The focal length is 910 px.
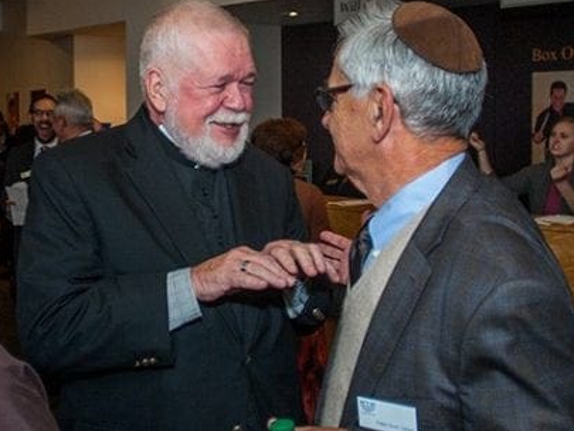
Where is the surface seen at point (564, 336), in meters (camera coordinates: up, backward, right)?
(-0.17, -1.33, 0.39)

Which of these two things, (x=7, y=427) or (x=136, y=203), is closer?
(x=7, y=427)

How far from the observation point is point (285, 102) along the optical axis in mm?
10939

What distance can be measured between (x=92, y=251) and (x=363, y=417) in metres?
0.86

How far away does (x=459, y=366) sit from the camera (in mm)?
1354

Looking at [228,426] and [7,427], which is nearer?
[7,427]

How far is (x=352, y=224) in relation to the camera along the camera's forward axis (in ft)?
15.6

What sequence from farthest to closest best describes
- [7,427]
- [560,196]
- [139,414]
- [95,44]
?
[95,44]
[560,196]
[139,414]
[7,427]

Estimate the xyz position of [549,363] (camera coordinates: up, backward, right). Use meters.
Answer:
(-0.21, -1.31, 0.36)

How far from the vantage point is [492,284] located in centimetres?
133

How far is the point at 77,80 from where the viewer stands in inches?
510

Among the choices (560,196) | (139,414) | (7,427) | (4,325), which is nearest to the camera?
(7,427)

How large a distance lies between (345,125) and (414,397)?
50cm

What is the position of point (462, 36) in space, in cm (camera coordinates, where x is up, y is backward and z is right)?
(29, -152, 29)

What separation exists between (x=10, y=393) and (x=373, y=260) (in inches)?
25.4

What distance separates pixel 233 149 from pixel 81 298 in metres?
0.49

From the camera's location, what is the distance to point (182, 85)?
2097 millimetres

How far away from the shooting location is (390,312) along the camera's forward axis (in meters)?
1.44

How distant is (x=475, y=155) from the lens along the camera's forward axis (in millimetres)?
7442

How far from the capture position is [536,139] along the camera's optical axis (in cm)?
840

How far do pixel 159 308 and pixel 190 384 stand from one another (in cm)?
20

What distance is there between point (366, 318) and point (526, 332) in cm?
30
